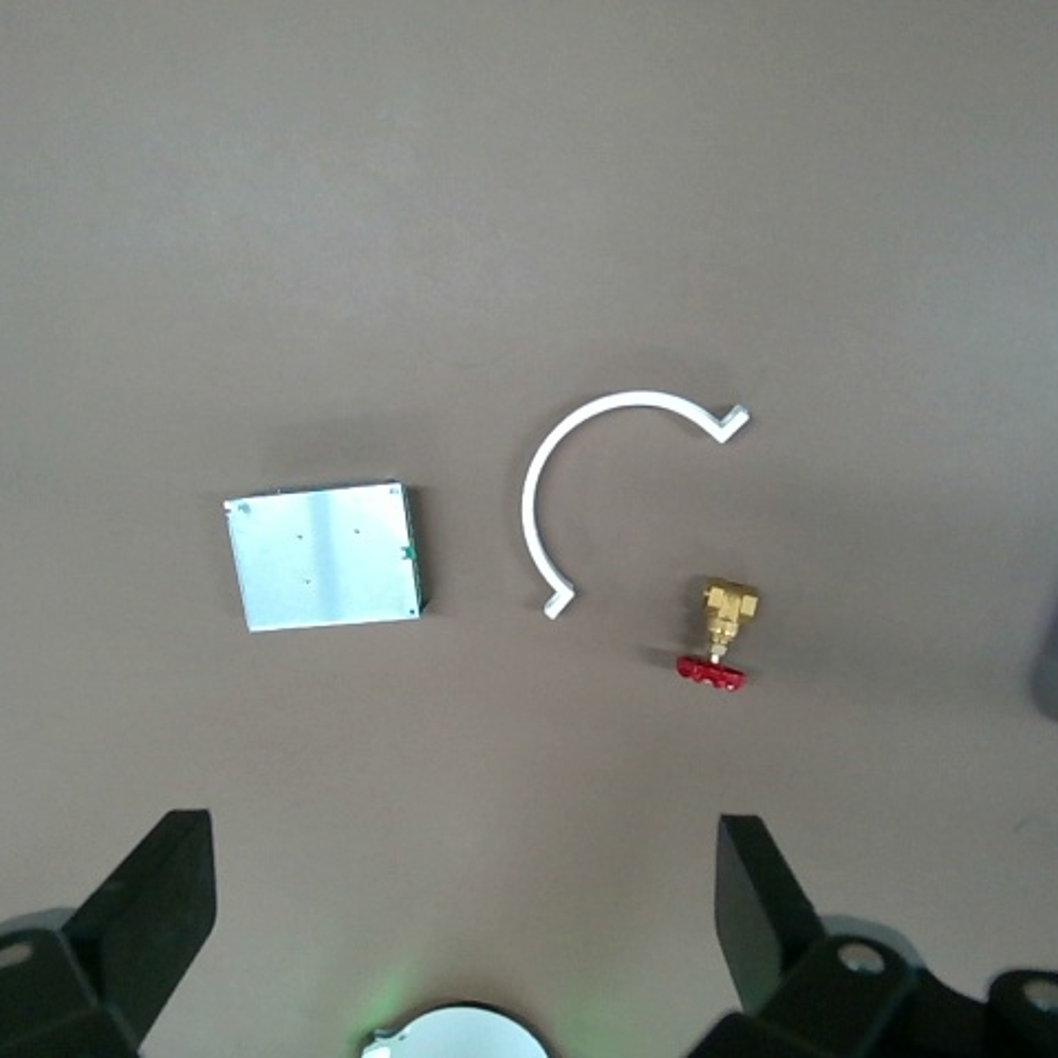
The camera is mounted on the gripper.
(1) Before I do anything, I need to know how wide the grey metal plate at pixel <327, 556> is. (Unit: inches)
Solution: 5.1
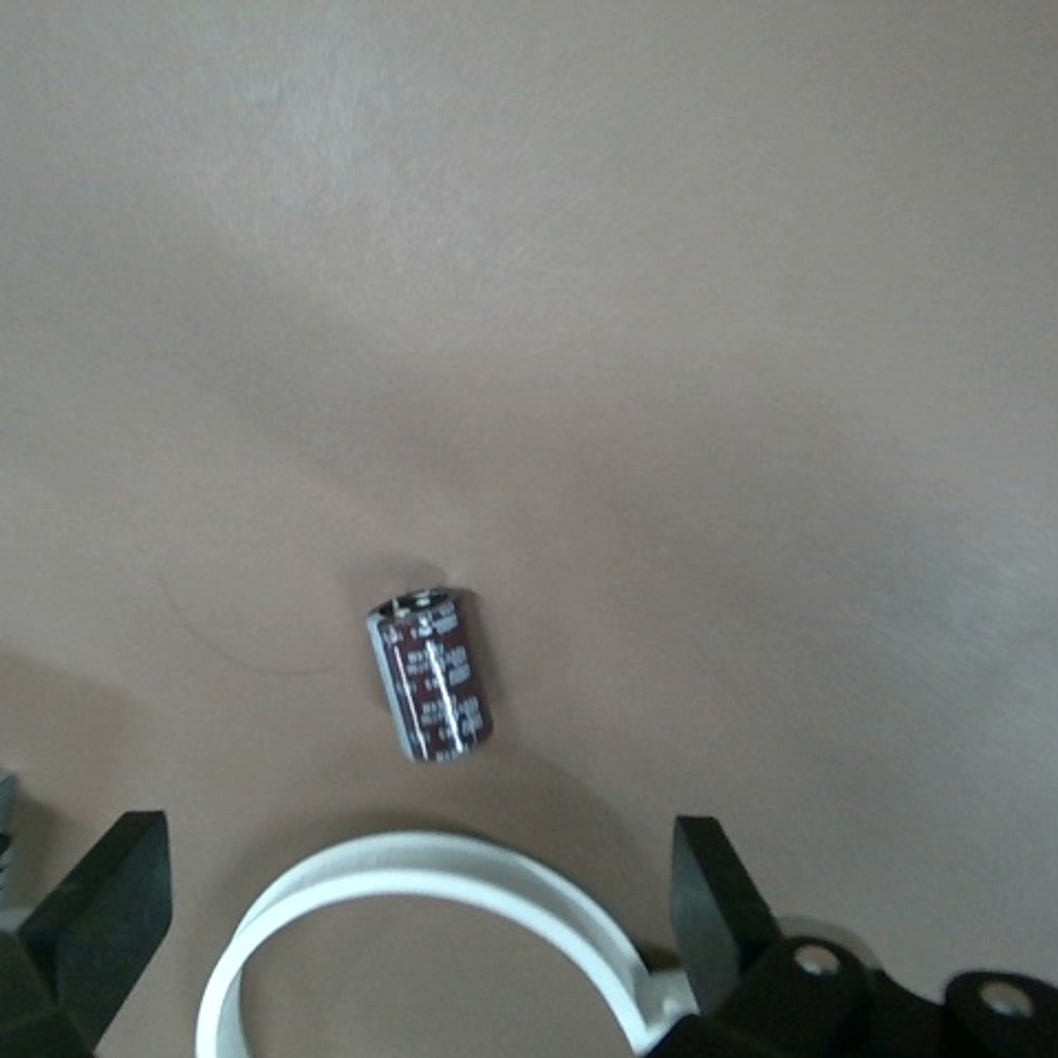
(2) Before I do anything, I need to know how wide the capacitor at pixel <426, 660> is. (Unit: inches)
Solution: 1.1
